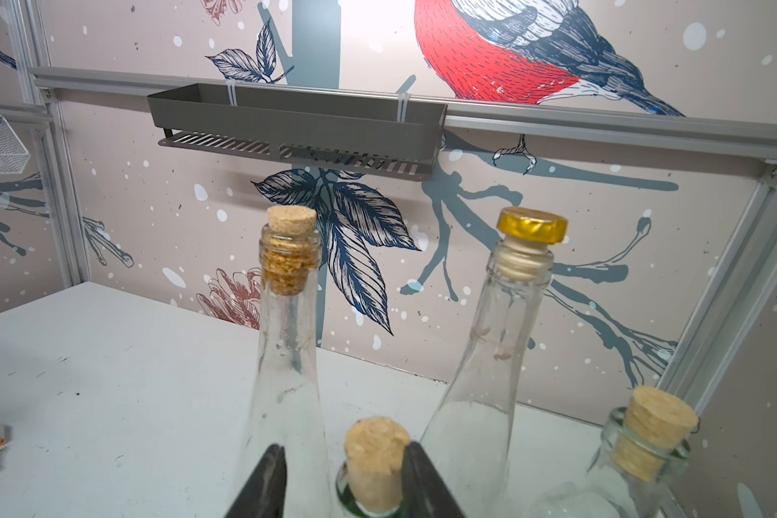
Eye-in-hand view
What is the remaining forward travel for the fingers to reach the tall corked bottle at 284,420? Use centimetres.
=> 5.5 cm.
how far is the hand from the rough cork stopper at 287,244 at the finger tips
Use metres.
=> 0.081 m.
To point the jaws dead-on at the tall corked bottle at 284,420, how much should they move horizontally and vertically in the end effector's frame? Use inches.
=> Left by 1.3 in; down by 1.9 in.
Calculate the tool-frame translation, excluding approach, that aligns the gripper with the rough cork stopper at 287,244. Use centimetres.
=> Left by 2.6 cm; up by 3.6 cm.
